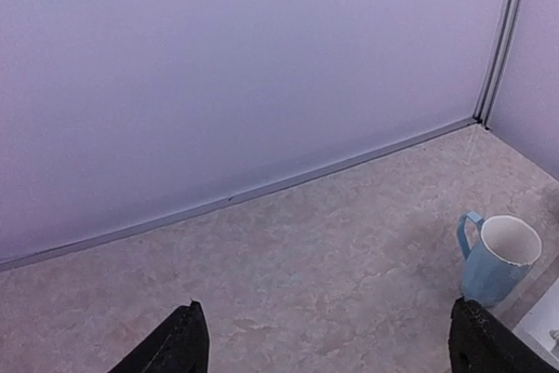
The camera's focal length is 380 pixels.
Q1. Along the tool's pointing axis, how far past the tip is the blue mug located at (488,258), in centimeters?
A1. 23.1 centimeters

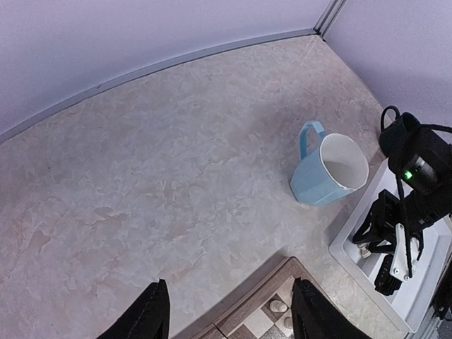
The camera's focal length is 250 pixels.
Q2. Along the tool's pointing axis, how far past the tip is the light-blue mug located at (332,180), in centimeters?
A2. 19.0 centimeters

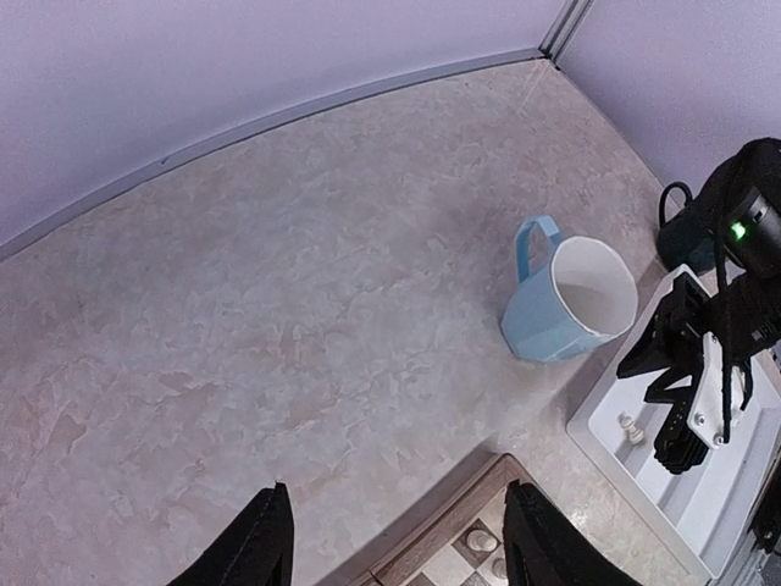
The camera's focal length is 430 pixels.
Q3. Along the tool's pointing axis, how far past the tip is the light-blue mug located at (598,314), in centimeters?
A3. 23.1 centimeters

